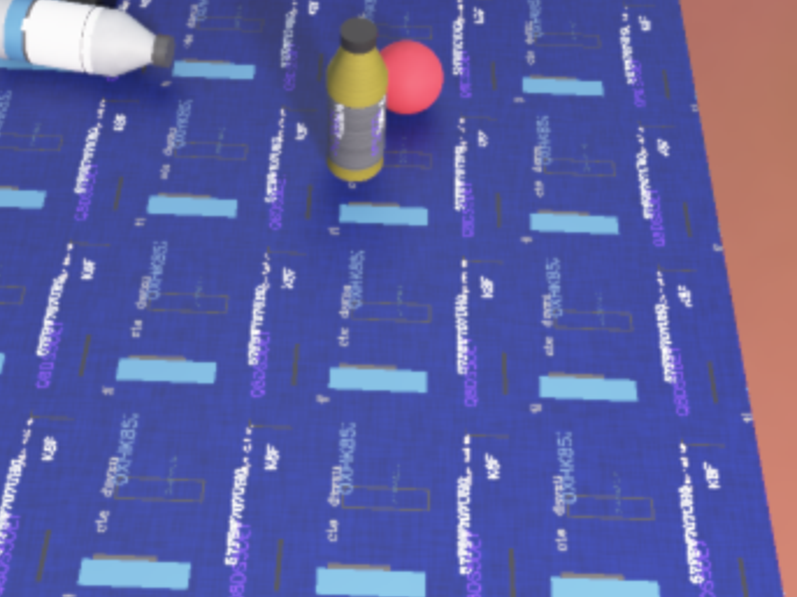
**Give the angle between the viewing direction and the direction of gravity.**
35°.

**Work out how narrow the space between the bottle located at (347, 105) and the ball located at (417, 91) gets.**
2.6 cm.

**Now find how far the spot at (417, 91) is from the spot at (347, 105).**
10.4 cm.

